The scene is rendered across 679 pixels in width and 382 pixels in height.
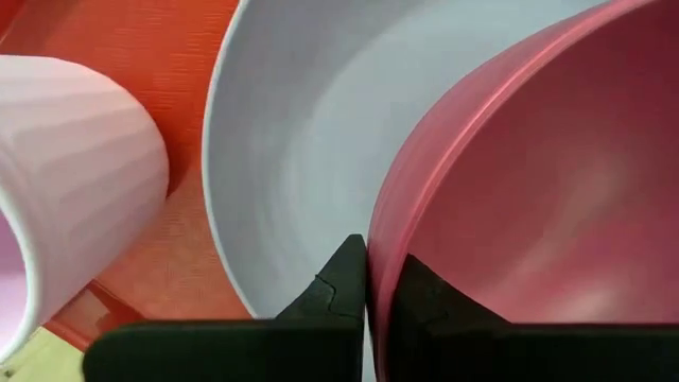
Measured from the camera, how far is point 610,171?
134 mm

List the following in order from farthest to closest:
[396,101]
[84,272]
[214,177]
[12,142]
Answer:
[396,101], [214,177], [84,272], [12,142]

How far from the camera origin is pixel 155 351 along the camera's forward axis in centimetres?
3.4

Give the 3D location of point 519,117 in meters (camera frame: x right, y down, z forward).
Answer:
(0.062, -0.027, 0.119)

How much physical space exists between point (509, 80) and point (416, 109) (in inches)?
3.41

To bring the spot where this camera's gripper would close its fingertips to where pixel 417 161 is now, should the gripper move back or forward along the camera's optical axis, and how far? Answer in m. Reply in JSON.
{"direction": "back", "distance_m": 0.024}

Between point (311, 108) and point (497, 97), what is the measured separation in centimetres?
9.4

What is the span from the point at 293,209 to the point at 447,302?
0.353 feet

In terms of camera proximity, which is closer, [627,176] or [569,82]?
[569,82]

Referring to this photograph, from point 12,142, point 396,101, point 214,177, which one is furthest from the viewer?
point 396,101

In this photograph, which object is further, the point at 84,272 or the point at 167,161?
the point at 167,161

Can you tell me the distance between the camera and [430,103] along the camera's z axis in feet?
0.502

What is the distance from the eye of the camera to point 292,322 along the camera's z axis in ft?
0.120

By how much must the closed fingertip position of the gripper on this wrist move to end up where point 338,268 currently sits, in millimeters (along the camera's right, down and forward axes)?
(-11, -1, -29)

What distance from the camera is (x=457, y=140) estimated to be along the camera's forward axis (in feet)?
0.229

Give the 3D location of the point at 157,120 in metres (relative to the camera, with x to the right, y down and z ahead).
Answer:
(-0.084, -0.033, 0.156)

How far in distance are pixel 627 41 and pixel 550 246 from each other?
0.273 feet

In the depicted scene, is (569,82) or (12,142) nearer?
(12,142)

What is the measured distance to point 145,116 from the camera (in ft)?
0.461

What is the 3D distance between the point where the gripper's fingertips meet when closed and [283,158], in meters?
0.066

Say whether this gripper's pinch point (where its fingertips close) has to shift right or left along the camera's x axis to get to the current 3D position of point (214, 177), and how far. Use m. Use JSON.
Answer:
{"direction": "left", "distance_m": 0.059}

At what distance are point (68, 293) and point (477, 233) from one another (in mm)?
142

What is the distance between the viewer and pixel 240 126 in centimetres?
13.2

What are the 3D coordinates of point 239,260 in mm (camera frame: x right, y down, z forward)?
(-44, 29, 147)

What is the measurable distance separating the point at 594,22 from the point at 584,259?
11.4 centimetres

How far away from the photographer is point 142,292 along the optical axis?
0.189 m

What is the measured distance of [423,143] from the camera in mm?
88
